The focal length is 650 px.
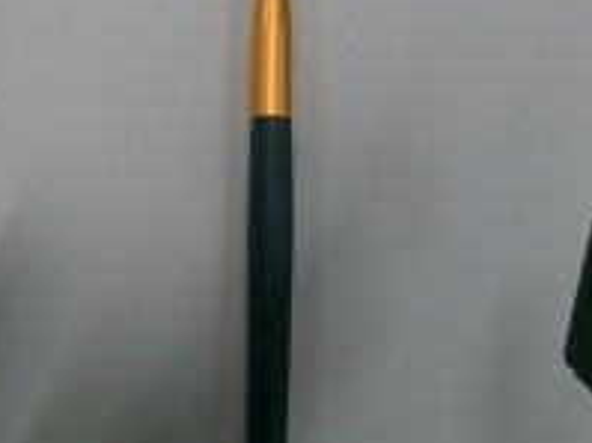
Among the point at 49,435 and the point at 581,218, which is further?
the point at 581,218

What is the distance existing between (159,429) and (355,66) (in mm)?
78

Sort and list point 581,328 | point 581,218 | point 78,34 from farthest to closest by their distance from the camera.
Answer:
point 581,218 → point 78,34 → point 581,328

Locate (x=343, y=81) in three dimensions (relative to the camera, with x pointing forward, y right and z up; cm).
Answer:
(12.8, 0.9, 2.7)

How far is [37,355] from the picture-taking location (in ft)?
0.361

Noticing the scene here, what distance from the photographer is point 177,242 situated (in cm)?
11.8

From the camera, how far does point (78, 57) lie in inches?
4.59

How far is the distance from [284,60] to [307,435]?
0.226 ft

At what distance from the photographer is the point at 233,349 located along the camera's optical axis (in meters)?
0.119

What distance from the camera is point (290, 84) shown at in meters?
0.120

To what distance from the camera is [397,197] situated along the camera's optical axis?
129 millimetres

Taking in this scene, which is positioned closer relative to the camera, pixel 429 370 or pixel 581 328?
pixel 581 328

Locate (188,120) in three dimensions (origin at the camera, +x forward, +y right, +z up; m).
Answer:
(0.120, -0.020, 0.019)

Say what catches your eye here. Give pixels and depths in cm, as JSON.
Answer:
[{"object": "brush", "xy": [269, 257], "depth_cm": 11.6}]

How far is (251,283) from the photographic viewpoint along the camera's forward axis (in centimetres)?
11.7

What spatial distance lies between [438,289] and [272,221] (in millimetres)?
36

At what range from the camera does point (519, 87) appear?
0.136 metres
